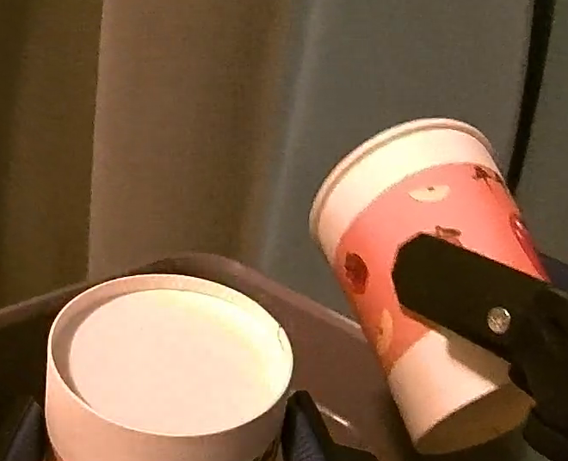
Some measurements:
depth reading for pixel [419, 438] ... 0.131 m
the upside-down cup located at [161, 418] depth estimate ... 0.092 m
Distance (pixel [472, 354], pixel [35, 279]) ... 0.360 m
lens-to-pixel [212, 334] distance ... 0.117 m
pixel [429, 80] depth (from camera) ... 0.253 m
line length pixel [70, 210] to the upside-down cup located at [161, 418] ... 0.322 m
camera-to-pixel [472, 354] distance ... 0.124 m
